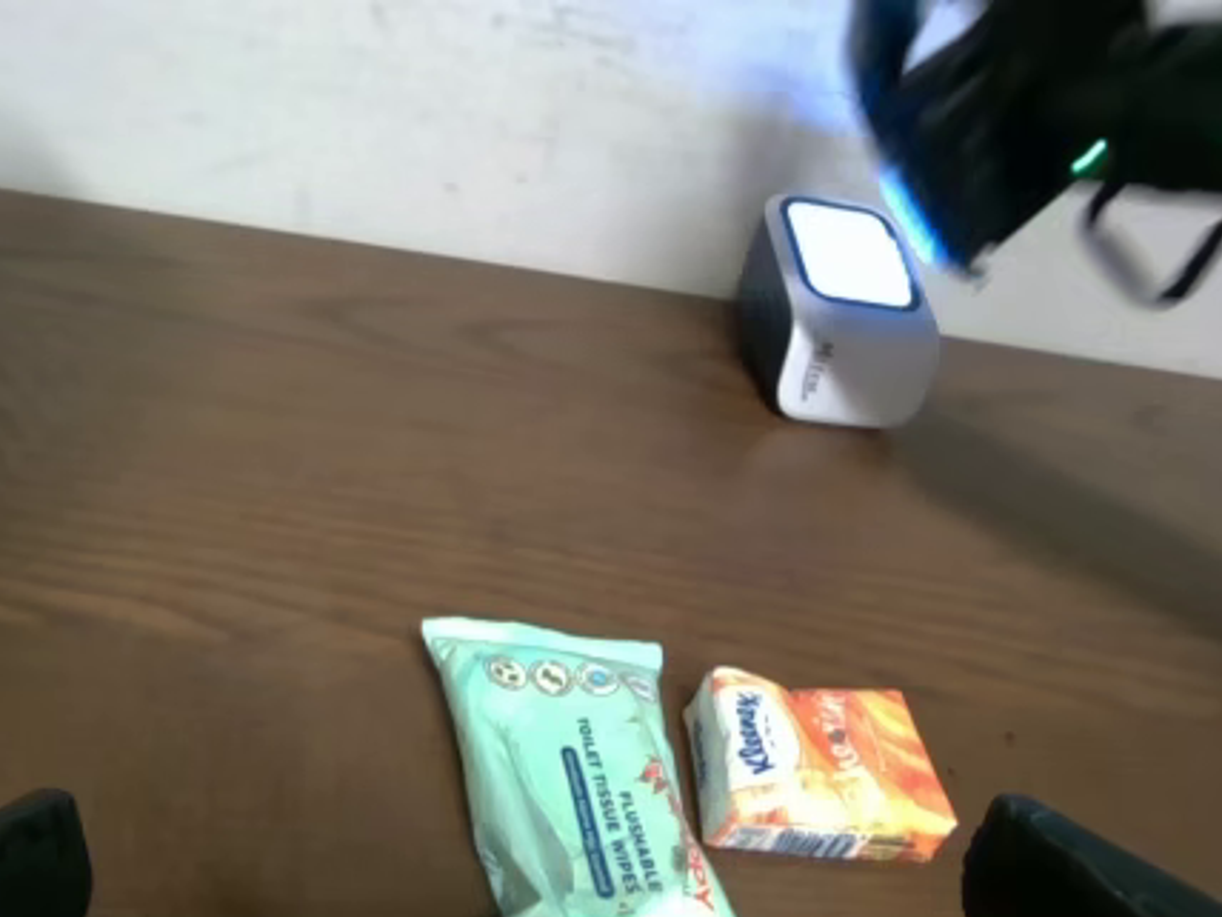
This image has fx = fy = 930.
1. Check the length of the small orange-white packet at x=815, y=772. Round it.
approximately 7 centimetres
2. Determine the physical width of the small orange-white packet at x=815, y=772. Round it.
approximately 5 centimetres
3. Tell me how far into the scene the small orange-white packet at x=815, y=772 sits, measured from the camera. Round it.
approximately 28 centimetres
